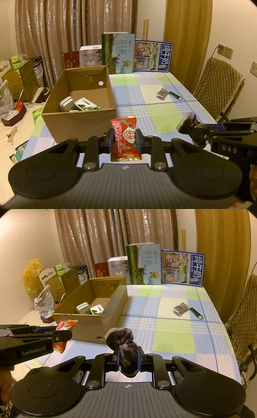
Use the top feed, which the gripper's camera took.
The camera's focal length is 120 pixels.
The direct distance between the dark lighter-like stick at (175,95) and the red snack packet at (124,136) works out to 532 mm.
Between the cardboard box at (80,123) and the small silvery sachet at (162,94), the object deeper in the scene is the small silvery sachet.
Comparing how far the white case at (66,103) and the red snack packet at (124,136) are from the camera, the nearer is the red snack packet.
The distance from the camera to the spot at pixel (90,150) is 78 mm.
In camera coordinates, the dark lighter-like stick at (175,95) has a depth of 604 mm.
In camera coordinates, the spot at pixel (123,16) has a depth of 1331 mm.
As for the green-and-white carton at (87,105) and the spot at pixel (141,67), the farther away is the spot at pixel (141,67).
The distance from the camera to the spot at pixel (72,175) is 48 mm.
